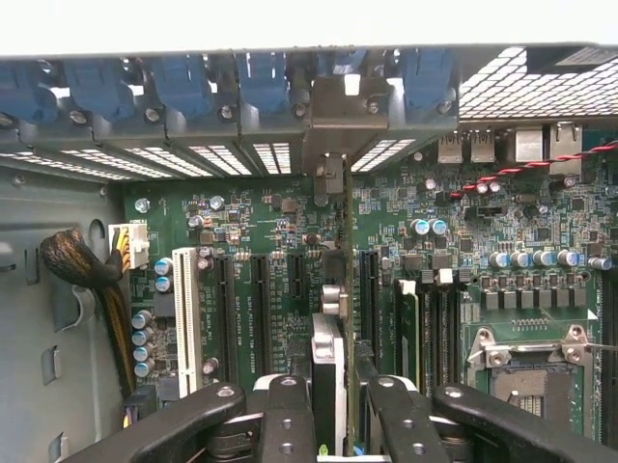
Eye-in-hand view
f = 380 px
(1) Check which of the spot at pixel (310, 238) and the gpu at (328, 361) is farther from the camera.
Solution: The spot at pixel (310, 238).
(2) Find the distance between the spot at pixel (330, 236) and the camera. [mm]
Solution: Approximately 217 millimetres.
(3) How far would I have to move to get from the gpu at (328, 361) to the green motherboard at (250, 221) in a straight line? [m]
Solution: Approximately 0.102 metres.
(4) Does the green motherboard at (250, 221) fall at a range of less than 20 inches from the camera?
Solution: Yes.
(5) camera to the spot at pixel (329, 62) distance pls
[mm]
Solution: Approximately 99 millimetres.
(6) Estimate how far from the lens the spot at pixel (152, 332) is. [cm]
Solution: Approximately 21.5 centimetres.
